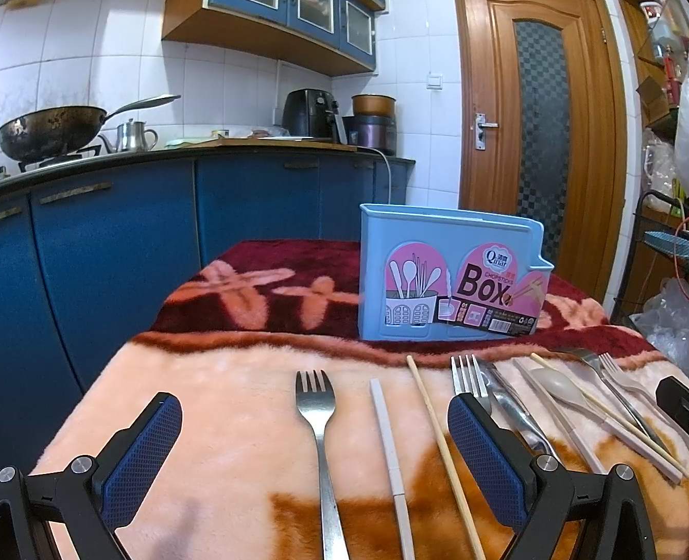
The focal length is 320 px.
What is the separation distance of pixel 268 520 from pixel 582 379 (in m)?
0.256

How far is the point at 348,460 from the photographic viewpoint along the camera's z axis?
147 millimetres

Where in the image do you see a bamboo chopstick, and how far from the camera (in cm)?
(448, 465), 14.1 cm

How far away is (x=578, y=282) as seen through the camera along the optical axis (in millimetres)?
1254

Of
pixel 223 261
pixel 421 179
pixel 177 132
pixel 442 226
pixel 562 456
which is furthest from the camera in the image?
pixel 421 179

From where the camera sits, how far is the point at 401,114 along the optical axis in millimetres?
1546

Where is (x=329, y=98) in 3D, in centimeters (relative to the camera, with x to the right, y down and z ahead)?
(-4.9, -79.3, 122.9)

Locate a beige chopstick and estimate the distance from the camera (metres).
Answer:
(394, 471), 0.140 metres

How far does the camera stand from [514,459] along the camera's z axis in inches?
2.60

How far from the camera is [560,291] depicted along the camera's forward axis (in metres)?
0.398

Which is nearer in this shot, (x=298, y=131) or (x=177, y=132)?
(x=177, y=132)

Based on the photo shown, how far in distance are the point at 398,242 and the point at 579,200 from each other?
1451 mm

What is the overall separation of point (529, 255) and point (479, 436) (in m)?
0.219

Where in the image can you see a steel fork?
(322, 445)

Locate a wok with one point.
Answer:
[47,131]

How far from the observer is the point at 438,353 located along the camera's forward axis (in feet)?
0.804

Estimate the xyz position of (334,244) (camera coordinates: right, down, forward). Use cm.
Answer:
(-1.6, -6.0, 54.1)

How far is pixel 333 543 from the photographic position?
10.1 cm

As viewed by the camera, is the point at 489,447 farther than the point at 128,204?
No

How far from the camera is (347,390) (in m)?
0.199

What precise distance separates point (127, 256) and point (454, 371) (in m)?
0.629
